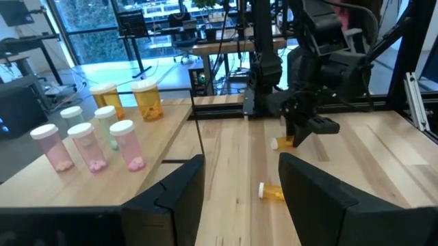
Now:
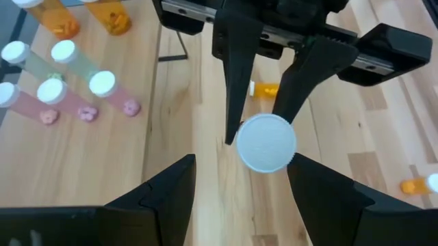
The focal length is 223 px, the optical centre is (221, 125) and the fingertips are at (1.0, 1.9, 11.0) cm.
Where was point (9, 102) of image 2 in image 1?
[43, 135]
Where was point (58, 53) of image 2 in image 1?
[100, 111]
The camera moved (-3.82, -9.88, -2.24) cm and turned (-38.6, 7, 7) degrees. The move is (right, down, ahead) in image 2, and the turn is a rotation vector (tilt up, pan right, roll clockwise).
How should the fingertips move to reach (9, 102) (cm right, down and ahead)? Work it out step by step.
Same point in image 1: (43, 135)
Lens distortion: small
Corrected for the turn = (43, 135) rotated by (38.6, -7, -7) degrees = (-59, -12)
Parallax in y = -12 − 102 = -114 px
Pixels from centre = -12 − 125 = -137 px
Depth = (focal length × move down − pixels from centre × move ahead) ÷ parallax = (223 × (-9.88) − (-137) × (-2.24)) ÷ (-114) = (-2203.24 − 306.88) ÷ (-114) = -2510.12 ÷ (-114) = 22.0 cm
Right of the camera ≈ -21.3 cm
Down from the camera ≈ -2.2 cm
Offset = (right, down, depth) − fingertips = (-21.3, -2.2, 22.0) − (1.0, 1.9, 11.0) = (-22.3, -4.1, 11.0) cm
Between the fingers? no
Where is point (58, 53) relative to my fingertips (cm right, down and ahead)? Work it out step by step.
Same point in image 1: (100, 111)
Lens distortion: small
Corrected for the turn = (100, 111) rotated by (38.6, -7, -7) degrees = (-1, -61)
Parallax in y = -61 − 53 = -114 px
Pixels from centre = -61 − 125 = -186 px
Depth = (focal length × move down − pixels from centre × move ahead) ÷ parallax = (223 × (-9.88) − (-186) × (-2.24)) ÷ (-114) = (-2203.24 − 416.64) ÷ (-114) = -2619.88 ÷ (-114) = 23.0 cm
Right of the camera ≈ -17.1 cm
Down from the camera ≈ -7.5 cm
Offset = (right, down, depth) − fingertips = (-17.1, -7.5, 23.0) − (1.0, 1.9, 11.0) = (-18.1, -9.4, 12.0) cm
Between the fingers? no
